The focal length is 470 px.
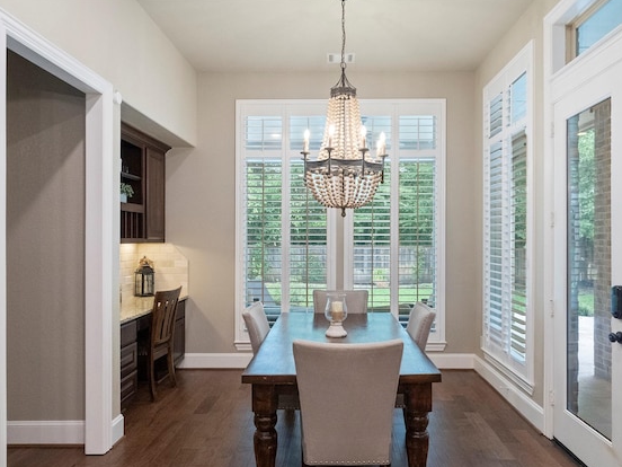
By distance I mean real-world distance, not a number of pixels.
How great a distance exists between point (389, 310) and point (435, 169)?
158 centimetres

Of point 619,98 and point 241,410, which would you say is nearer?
point 619,98

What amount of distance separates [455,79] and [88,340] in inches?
166

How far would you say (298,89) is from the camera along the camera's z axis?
5.05 meters

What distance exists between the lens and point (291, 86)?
199 inches

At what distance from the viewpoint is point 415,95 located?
500cm

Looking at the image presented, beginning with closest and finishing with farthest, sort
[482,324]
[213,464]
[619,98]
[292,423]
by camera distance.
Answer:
[619,98]
[213,464]
[292,423]
[482,324]

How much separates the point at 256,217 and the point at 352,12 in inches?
89.6

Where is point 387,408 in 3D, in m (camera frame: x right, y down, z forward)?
(0.35, 0.80, 2.15)

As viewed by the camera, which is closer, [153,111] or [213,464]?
[213,464]

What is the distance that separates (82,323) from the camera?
10.2 feet

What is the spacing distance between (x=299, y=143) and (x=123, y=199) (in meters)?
1.86

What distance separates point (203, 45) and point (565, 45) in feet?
9.91

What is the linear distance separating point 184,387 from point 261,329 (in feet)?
5.00

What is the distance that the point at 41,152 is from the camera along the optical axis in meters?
3.16

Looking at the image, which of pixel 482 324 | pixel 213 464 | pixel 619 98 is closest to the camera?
pixel 619 98

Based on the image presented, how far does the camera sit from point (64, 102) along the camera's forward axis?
316cm

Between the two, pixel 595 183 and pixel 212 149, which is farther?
pixel 212 149

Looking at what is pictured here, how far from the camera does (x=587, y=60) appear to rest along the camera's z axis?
2.70 metres

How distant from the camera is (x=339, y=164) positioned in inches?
117

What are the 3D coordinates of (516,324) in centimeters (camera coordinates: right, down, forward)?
(169, 74, 381)

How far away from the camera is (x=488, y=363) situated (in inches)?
177

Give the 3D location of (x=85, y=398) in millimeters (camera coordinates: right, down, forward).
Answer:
(-1460, 1069, 3110)
